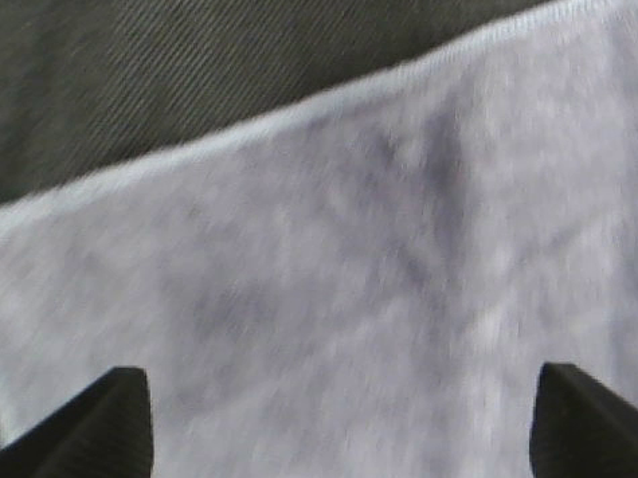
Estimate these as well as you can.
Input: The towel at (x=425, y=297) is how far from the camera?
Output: About 0.193 m
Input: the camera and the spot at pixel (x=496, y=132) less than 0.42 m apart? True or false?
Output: True
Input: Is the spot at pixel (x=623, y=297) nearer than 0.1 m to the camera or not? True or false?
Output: False
